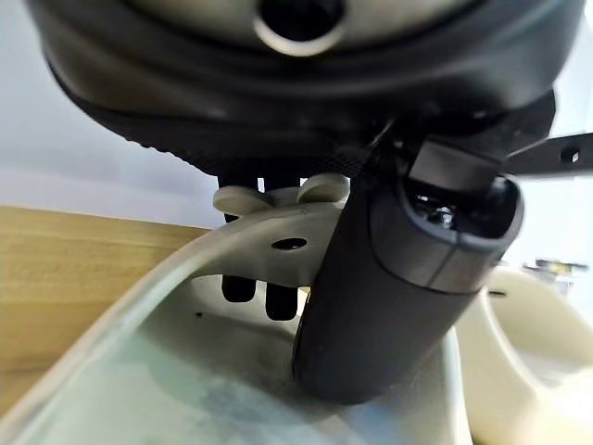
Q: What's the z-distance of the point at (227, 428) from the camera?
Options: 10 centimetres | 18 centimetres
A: 10 centimetres
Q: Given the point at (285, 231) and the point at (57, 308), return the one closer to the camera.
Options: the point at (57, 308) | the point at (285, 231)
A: the point at (285, 231)
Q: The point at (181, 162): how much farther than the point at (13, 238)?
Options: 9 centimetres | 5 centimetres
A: 9 centimetres
